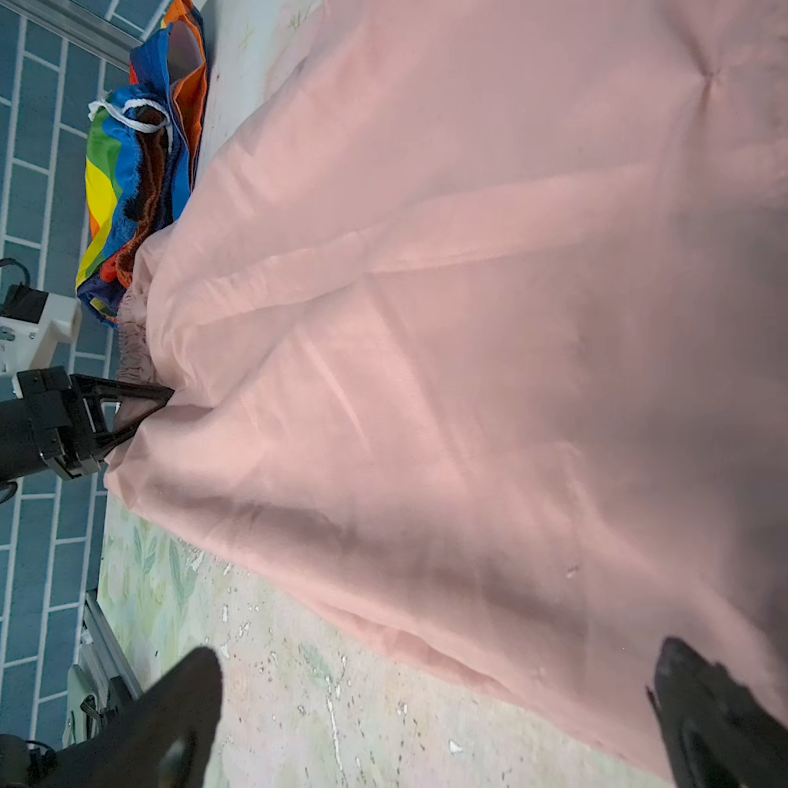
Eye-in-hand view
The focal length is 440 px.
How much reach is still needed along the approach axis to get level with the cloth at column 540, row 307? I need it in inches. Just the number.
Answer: 3.8
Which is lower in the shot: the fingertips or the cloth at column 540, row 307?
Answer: The fingertips.
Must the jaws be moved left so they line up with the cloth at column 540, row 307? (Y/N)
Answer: N.
